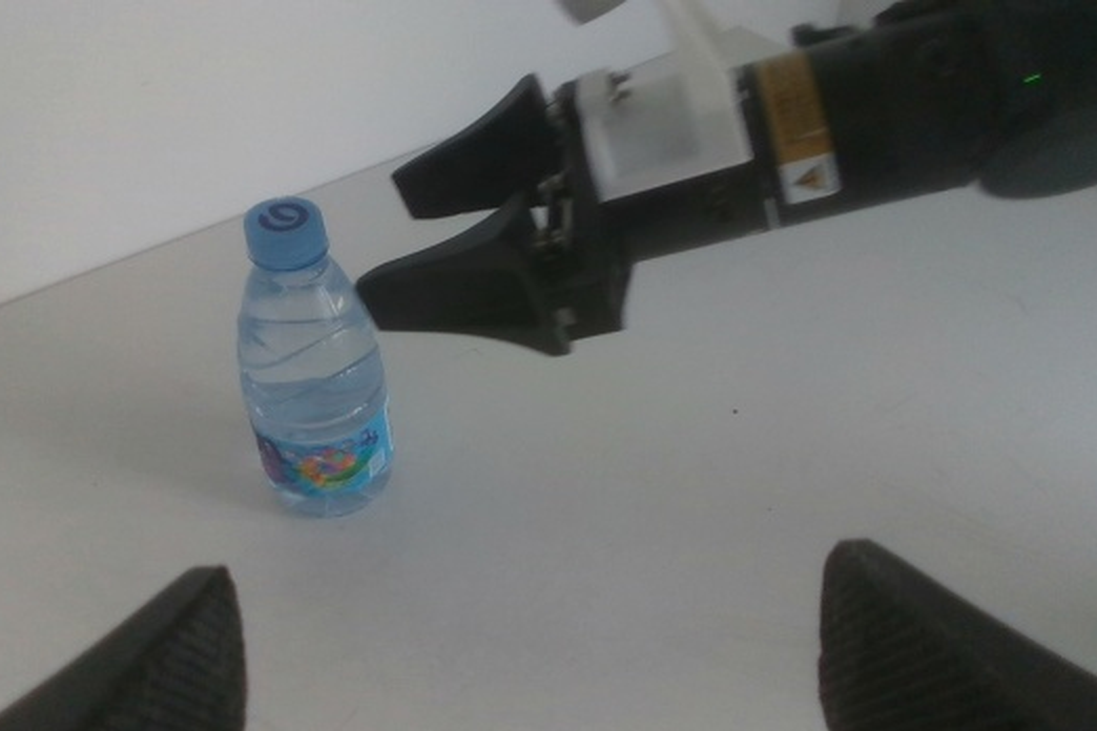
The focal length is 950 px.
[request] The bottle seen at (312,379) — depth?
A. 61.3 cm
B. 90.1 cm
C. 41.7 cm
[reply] C
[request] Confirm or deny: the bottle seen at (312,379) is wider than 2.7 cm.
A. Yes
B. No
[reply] A
